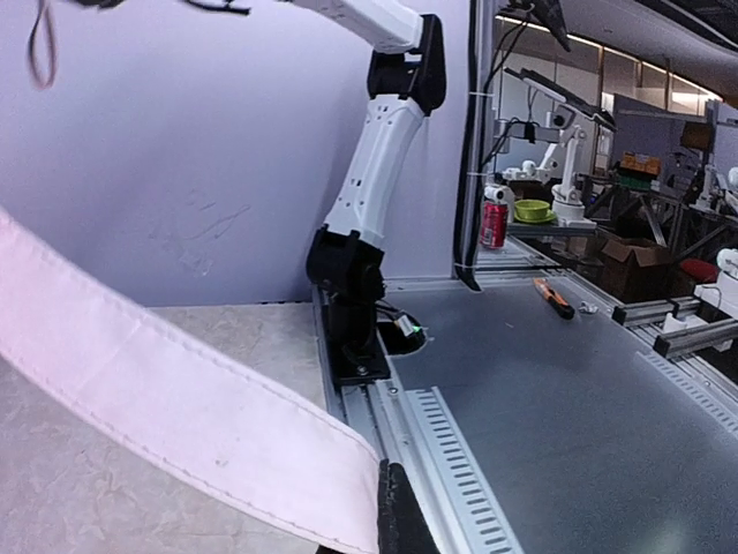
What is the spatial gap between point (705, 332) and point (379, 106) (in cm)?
64.5

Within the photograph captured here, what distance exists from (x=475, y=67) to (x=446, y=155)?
0.171m

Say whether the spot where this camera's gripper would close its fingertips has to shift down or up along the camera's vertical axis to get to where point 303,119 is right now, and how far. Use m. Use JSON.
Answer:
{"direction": "up", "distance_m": 0.314}

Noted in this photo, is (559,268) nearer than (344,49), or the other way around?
(344,49)

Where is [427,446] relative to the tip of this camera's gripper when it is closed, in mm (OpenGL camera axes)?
(54, -112, -275)

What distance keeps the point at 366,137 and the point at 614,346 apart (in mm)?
475

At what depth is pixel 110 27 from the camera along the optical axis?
503 mm

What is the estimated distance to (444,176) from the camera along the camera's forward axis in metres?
0.721

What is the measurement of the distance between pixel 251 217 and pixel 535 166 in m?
0.880

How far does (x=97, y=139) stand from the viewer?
570mm

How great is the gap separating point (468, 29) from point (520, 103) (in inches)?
7.46

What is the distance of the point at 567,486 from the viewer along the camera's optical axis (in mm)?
309

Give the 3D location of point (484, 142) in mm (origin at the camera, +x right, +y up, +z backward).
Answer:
(205, 241, -682)

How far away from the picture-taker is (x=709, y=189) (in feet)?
6.995

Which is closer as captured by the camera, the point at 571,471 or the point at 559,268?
the point at 571,471

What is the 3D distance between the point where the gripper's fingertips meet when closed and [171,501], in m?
0.290

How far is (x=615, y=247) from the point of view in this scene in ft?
8.782

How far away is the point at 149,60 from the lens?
54.4 cm

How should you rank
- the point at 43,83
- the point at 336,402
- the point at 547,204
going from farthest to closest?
the point at 547,204 → the point at 43,83 → the point at 336,402

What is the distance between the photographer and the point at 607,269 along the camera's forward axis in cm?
277.4

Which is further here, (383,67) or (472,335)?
(472,335)

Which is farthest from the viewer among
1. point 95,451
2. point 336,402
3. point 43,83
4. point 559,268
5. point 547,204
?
point 547,204

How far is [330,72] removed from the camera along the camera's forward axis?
2.028ft

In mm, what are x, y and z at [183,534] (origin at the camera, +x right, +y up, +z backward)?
(-147, -203, -254)

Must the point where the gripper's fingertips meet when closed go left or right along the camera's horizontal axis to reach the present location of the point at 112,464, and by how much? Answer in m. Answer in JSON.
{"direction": "left", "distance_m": 0.247}

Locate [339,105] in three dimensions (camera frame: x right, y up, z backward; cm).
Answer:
(-5.1, 28.8, -64.2)

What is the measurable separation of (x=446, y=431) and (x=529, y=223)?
94.1cm
